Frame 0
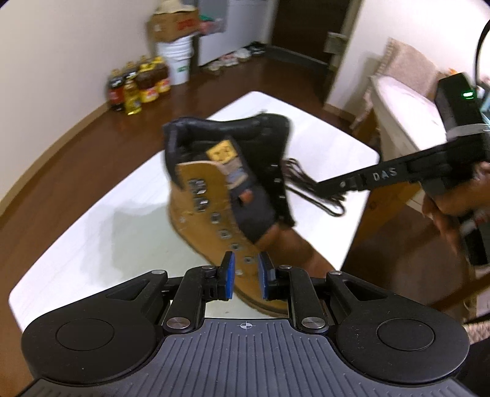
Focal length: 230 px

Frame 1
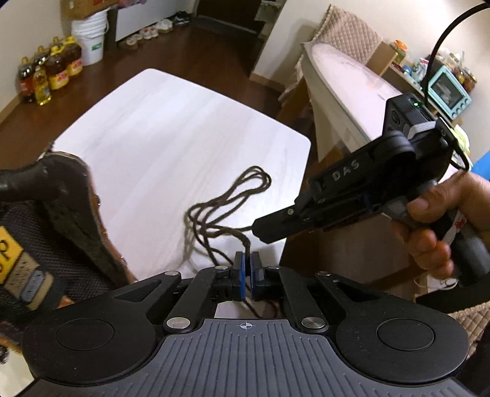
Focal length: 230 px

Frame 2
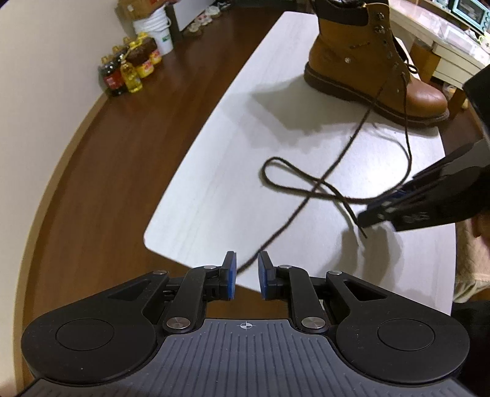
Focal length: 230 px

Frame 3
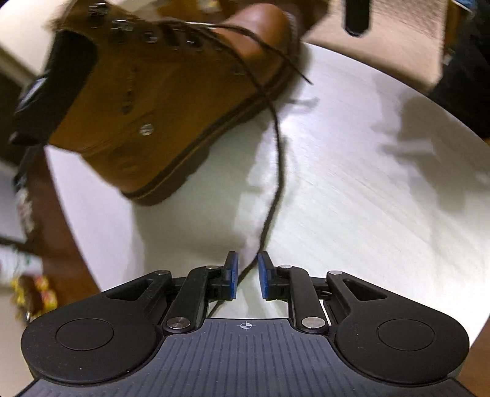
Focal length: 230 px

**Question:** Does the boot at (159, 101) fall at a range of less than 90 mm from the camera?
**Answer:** nope

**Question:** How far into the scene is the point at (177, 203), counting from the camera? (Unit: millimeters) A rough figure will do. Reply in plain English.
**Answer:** The range from the camera to the point at (177, 203) is 215 mm.

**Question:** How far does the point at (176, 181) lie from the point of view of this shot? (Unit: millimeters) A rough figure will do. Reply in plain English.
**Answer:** The range from the camera to the point at (176, 181) is 222 mm.

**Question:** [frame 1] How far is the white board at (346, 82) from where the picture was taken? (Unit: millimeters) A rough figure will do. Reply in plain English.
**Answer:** From the lens, the white board at (346, 82) is about 525 mm away.

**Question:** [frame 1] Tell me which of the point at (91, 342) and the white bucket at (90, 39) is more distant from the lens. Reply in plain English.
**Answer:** As for the point at (91, 342) and the white bucket at (90, 39), the farther away is the white bucket at (90, 39).

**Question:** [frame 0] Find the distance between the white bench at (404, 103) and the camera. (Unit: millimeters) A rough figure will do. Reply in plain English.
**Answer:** From the lens, the white bench at (404, 103) is about 617 mm away.

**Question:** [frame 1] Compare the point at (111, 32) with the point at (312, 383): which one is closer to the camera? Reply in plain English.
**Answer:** Depth-wise, of the point at (111, 32) and the point at (312, 383), the nearer is the point at (312, 383).

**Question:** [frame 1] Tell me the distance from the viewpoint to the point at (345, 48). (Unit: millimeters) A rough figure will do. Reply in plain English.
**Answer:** The photo places the point at (345, 48) at a depth of 1141 mm.

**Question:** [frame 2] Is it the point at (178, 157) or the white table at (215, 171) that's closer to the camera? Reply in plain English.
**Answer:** The point at (178, 157) and the white table at (215, 171) differ in depth, and the closer of them is the white table at (215, 171).

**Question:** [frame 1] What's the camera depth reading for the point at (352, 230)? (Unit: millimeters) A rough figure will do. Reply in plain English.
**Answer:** The distance between the camera and the point at (352, 230) comes out to 1300 mm.

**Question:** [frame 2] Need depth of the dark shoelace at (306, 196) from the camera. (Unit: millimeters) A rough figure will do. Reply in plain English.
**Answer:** The dark shoelace at (306, 196) sits 254 mm from the camera.

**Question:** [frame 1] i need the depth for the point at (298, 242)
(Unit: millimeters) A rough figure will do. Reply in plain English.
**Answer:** The depth of the point at (298, 242) is 1128 mm.

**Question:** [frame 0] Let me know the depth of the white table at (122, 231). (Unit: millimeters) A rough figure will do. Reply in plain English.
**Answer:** The depth of the white table at (122, 231) is 322 mm.

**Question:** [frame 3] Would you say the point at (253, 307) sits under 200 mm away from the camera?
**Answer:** yep

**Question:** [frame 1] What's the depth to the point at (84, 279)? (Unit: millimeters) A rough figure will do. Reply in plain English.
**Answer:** Judging by eye, the point at (84, 279) is 114 mm from the camera.

